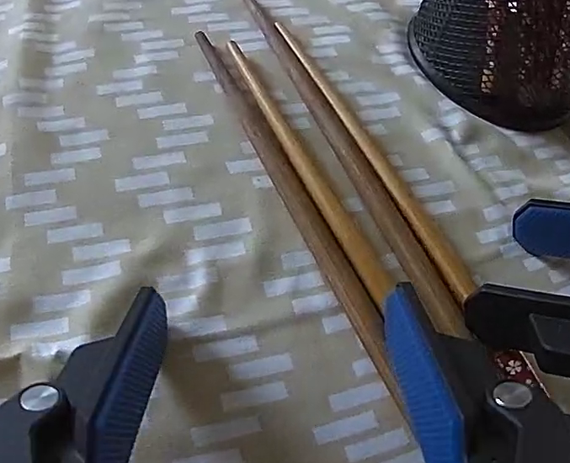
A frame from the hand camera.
Measure the spot at pixel (467, 311) to the spot at pixel (274, 336), straight line. Measure in cm. Leave out the unit.

5.2

Give a pixel on the patterned tablecloth, and its distance along the optical axis in cm.

(70, 142), 15.8 centimetres

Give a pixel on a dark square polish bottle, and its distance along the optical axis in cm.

not in this picture

